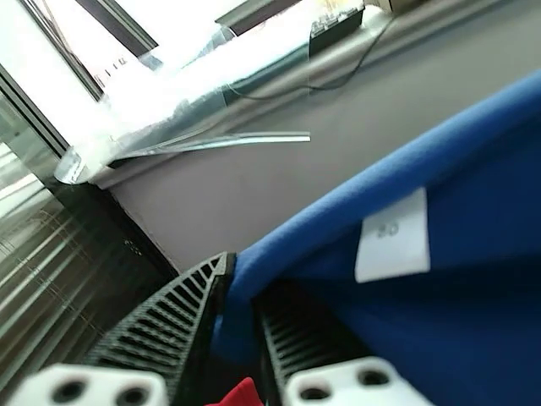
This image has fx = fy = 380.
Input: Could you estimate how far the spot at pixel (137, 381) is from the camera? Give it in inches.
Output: 2.8 inches
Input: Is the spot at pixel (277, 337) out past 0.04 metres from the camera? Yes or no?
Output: Yes
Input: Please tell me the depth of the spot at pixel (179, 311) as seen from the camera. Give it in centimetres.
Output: 9.9 centimetres
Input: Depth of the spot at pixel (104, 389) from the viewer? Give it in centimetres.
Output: 6.9 centimetres
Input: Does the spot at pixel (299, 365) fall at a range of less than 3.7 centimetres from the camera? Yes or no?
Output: No
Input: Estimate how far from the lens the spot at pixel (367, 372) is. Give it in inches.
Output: 3.1 inches
